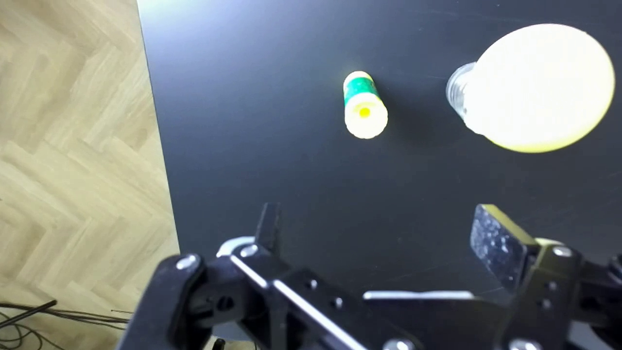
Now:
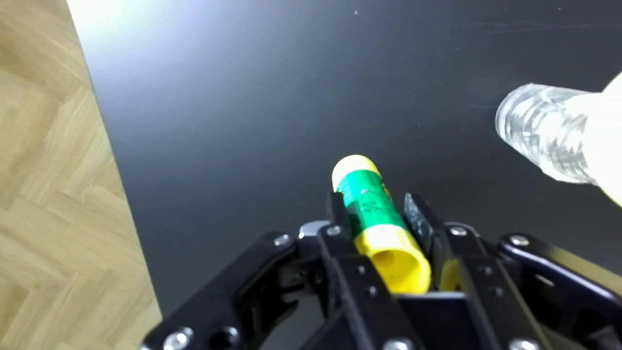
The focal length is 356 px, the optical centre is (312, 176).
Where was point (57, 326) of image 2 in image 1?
[68, 264]
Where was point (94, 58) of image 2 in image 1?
[143, 13]
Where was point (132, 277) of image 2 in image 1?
[141, 226]
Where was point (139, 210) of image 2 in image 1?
[166, 138]
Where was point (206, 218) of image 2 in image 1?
[217, 148]
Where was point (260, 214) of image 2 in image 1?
[260, 149]
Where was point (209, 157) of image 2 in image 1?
[224, 99]
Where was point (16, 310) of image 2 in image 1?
[33, 246]
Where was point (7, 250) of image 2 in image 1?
[29, 189]
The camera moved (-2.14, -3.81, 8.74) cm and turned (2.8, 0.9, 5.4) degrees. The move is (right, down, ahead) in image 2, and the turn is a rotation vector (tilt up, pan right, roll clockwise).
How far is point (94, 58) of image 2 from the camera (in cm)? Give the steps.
Same point in image 1: (143, 13)
Lens distortion: small
Without the rotation = (143, 13) rotated by (-2.8, -0.9, -5.4) degrees = (126, 49)
Disparity in x = 126 − 94 = 32 px
Pixels from centre = 126 − 312 = -186 px
Depth = (focal length × move right − pixels from centre × move ahead) ÷ disparity = (356 × (-2.14) − (-186) × 8.74) ÷ 32 = (-761.84 − (-1625.64)) ÷ 32 = 863.8 ÷ 32 = 27.0 cm
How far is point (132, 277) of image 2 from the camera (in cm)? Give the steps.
Same point in image 1: (141, 226)
Lens distortion: small
Without the rotation = (141, 226) rotated by (-2.8, -0.9, -5.4) degrees = (139, 261)
Disparity in y = 261 − 277 = -16 px
Pixels from centre = 261 − 176 = 85 px
Depth = (focal length × move down − pixels from centre × move ahead) ÷ disparity = (356 × (-3.81) − 85 × 8.74) ÷ (-16) = (-1356.36 − 742.9) ÷ (-16) = -2099.26 ÷ (-16) = 131.2 cm
